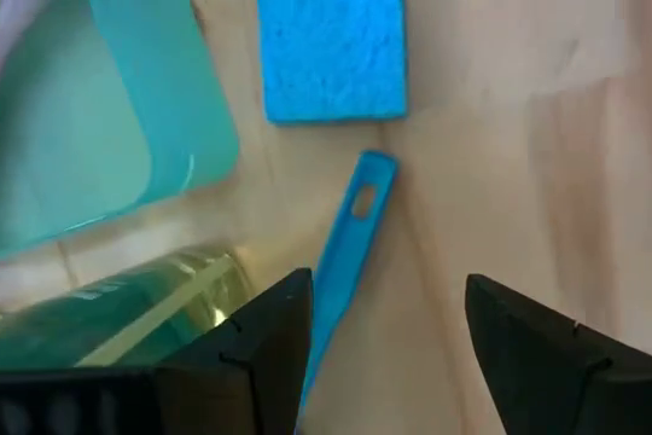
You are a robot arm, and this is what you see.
Q1. In a Cartesian frame with y pointing up over the image, would subtracting the y of the blue brush @ (348,236) from the y of the blue sponge @ (332,58) give a negative or positive number? Answer in JSON.
A1. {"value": "positive"}

Q2. If the camera rolled a half turn around its lens axis, which side of the image would the green tray @ (102,134) be on, right or left? Answer in JSON.
A2. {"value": "right"}

